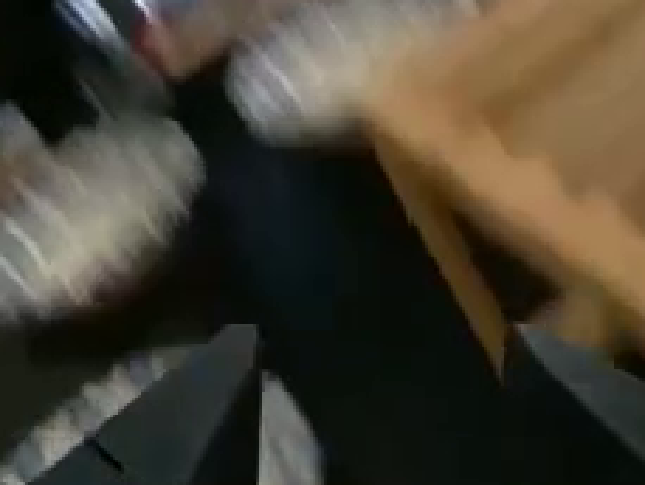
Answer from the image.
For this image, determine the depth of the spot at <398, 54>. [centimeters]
26.8 cm
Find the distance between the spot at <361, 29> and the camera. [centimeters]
61.6 cm
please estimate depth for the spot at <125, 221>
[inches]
23.7 in
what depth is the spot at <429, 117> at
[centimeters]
23.9 cm
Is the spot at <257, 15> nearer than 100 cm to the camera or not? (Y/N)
Y
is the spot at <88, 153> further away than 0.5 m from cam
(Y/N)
Y
